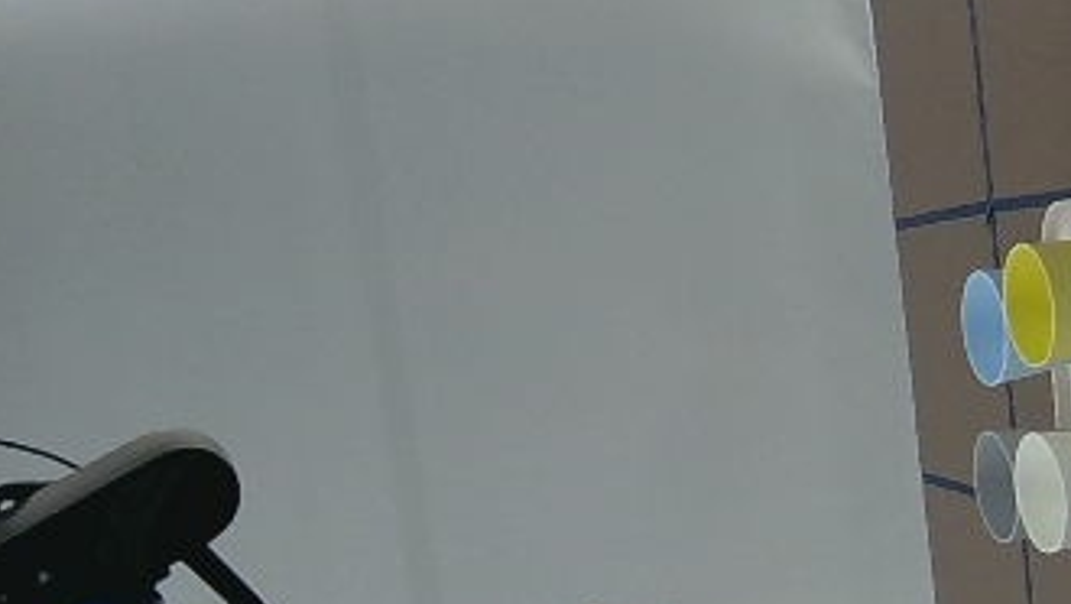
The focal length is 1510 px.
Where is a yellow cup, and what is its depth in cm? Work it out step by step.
Position in the image: (1053, 323)
Opposite edges: (1038, 243), (1069, 363)
Apparent size = sqrt((1069 - 1038)^2 + (363 - 243)^2) = 124 px
True size ≈ 7.4 cm
Depth = focal length * true size / apparent size = 1510 * 7.4 / 124 = 90.1 cm
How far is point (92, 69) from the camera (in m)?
2.092
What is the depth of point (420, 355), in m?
2.185
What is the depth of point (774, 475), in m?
2.253
